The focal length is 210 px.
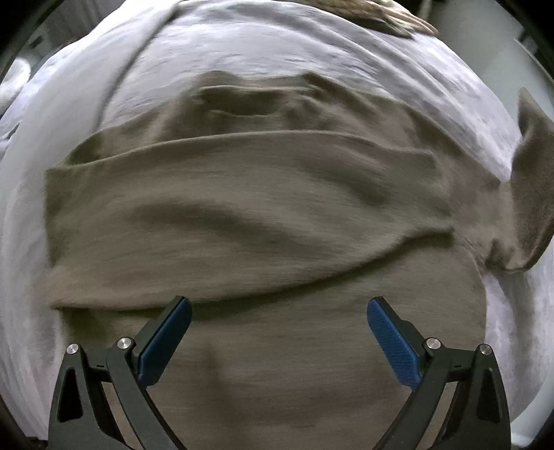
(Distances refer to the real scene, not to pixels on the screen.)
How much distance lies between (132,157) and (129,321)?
125 millimetres

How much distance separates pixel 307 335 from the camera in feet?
0.406

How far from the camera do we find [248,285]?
12.4 centimetres

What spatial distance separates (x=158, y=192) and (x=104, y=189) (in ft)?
0.192

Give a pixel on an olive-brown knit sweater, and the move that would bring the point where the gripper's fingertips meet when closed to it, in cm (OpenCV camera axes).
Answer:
(263, 222), offset (-0.7, -4.3, 0.1)

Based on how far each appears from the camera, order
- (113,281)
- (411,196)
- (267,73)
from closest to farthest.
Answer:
1. (113,281)
2. (411,196)
3. (267,73)

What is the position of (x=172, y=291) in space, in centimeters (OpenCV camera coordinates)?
(-6.4, 3.5, 11.8)

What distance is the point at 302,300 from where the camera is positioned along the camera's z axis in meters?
0.130

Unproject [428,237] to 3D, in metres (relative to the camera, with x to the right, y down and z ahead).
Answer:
(0.131, 0.003, 0.150)

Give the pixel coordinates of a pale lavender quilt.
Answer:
[312,52]

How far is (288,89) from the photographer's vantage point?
0.177 metres

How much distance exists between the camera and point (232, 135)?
147 millimetres

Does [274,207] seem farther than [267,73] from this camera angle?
No

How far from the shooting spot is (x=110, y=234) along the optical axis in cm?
12.3

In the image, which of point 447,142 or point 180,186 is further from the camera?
point 447,142

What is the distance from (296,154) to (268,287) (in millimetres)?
97

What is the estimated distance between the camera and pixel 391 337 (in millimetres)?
74

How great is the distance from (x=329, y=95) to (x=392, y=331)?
21.6 centimetres

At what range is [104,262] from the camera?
0.385ft
